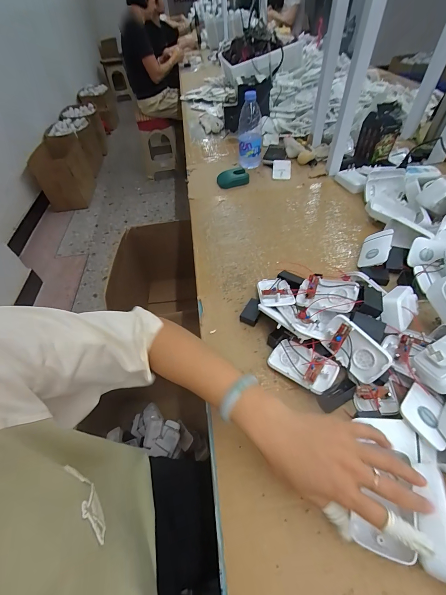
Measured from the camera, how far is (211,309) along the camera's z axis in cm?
49.6

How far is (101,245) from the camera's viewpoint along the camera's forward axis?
1.836 metres

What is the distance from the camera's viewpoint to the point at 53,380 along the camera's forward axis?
0.778 feet

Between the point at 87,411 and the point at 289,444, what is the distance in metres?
0.234

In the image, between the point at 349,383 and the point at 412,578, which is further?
the point at 349,383

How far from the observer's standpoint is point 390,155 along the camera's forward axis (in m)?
0.854

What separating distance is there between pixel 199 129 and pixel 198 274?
892 mm

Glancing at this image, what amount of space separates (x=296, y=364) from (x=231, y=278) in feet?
0.718

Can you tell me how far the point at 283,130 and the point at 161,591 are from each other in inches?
51.39

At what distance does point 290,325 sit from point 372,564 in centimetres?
27.0

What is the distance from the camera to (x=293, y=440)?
265 mm

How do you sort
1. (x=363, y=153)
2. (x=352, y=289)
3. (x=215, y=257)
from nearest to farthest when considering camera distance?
(x=352, y=289)
(x=215, y=257)
(x=363, y=153)

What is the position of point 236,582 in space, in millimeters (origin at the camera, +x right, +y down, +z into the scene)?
(14, 290, 270)

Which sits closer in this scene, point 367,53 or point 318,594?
point 318,594

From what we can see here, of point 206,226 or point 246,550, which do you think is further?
point 206,226

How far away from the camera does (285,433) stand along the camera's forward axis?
10.59 inches

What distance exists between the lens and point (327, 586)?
0.264 meters

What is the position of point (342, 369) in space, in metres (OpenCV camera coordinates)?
(0.174, 0.105, 0.387)

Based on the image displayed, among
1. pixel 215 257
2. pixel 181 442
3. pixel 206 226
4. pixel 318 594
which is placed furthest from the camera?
pixel 181 442

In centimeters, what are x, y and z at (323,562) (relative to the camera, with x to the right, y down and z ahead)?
(10.4, 27.5, 27.6)

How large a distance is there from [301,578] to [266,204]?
0.701 meters

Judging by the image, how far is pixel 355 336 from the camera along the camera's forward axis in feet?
1.261

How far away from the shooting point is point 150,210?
82.52 inches
